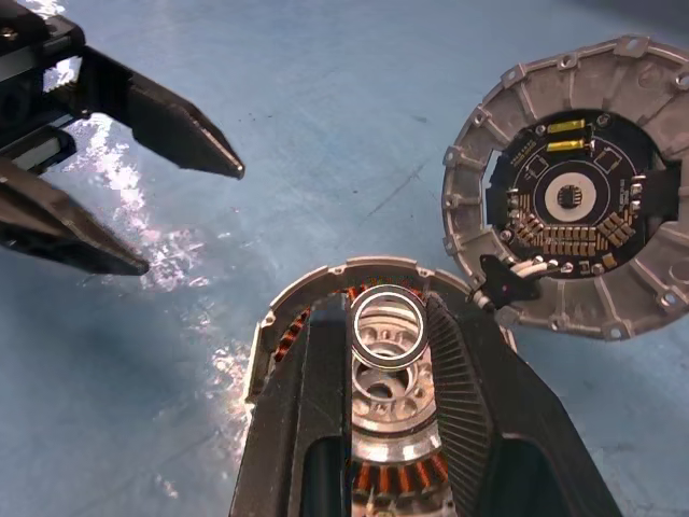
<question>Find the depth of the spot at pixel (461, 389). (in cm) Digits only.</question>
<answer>7.3</answer>
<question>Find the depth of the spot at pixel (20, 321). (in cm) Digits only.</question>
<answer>18.6</answer>
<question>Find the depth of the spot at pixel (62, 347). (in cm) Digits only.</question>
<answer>18.0</answer>
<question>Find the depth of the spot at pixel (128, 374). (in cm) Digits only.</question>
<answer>17.4</answer>
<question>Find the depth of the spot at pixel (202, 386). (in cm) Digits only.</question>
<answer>17.2</answer>
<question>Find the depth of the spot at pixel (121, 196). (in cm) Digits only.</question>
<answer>23.8</answer>
